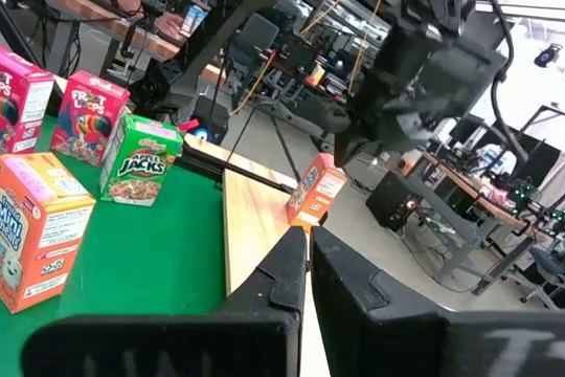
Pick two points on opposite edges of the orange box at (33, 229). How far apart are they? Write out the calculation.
Real size ≈ 13.8 cm
Edge pixels: (15, 312), (51, 154)
Size in pixels = √((51 − 15)² + (312 − 154)²) = 162 px
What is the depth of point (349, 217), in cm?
320.4
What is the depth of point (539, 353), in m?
0.035
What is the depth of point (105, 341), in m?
0.034
